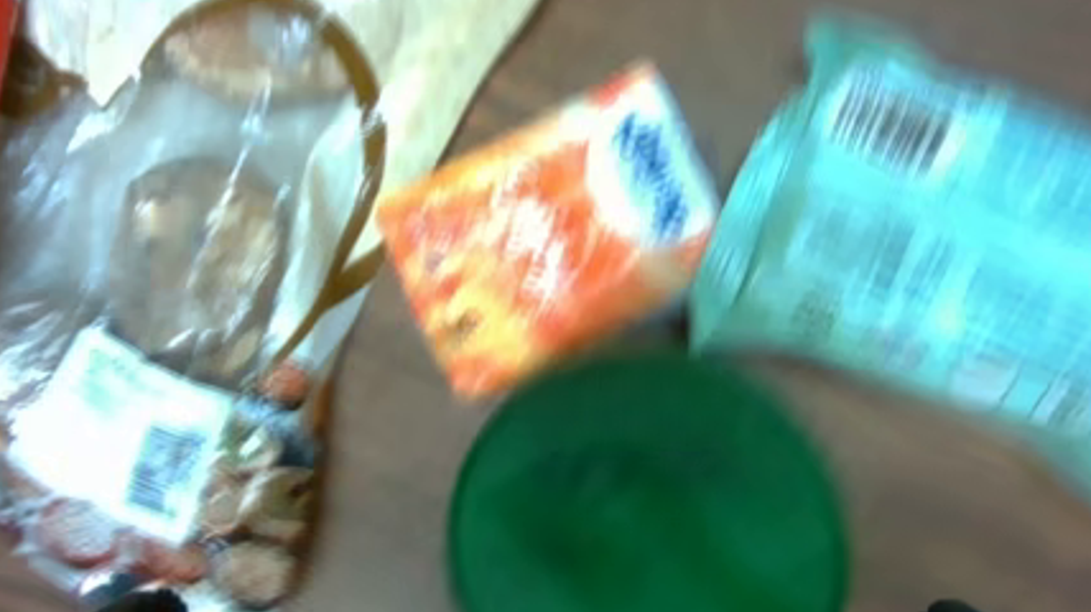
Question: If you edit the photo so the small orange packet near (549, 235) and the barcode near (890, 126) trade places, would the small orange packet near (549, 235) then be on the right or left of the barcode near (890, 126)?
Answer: right

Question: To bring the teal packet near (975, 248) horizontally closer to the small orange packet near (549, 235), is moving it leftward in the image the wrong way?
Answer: no

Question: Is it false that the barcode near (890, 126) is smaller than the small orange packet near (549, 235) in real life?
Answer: no

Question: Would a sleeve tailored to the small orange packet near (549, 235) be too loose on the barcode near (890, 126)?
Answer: yes

